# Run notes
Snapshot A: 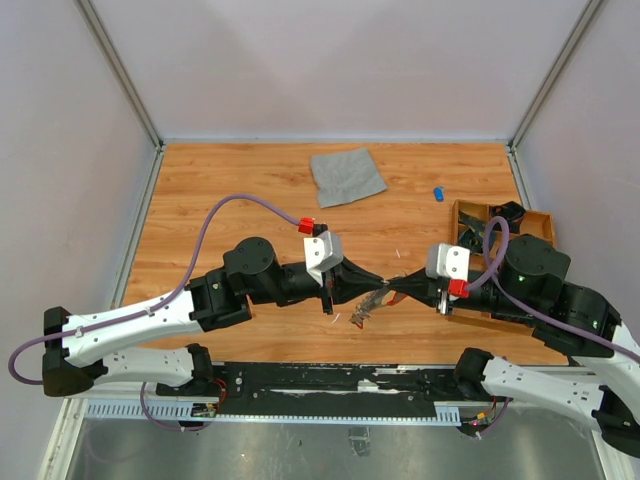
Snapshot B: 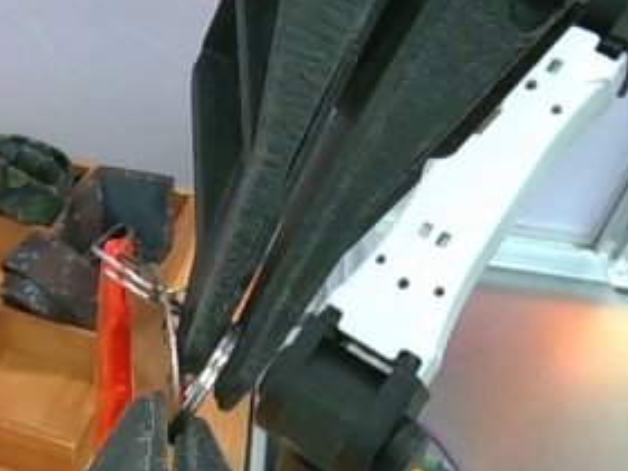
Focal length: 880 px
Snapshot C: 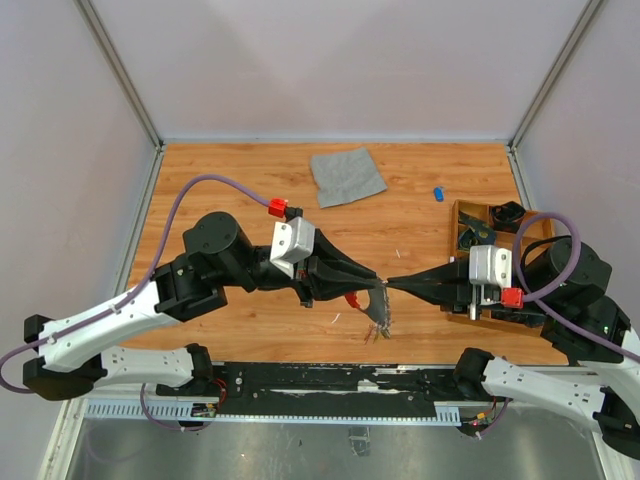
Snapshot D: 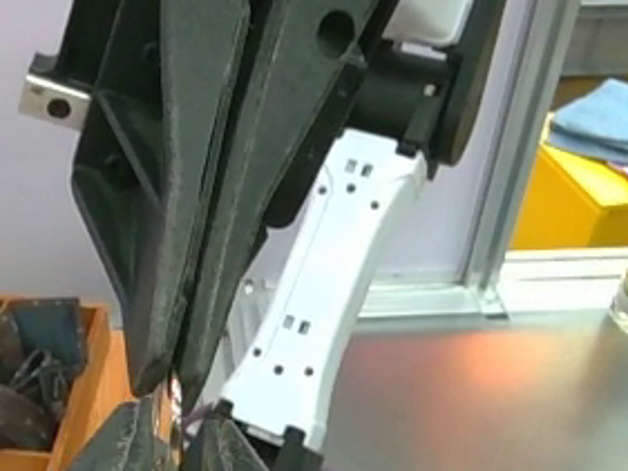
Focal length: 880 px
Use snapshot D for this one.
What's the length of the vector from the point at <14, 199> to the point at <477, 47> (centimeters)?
Around 42.3 centimetres, point to point.
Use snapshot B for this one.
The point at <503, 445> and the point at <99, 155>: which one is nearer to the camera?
Going with the point at <503, 445>.
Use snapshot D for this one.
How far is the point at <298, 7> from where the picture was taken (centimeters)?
About 17.4 centimetres.
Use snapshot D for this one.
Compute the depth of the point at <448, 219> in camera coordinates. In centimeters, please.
Somewhere near 84.9 centimetres.
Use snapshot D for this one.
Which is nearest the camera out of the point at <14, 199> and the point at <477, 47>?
The point at <477, 47> is closest.
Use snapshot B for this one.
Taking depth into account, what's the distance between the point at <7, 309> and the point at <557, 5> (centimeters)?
Roughly 48.4 centimetres in a straight line.
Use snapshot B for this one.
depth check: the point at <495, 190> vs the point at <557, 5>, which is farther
The point at <495, 190> is the farther one.
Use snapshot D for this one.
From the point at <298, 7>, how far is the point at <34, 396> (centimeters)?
Roughly 51.7 centimetres.
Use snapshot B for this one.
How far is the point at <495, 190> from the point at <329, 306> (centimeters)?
About 10.2 centimetres apart.
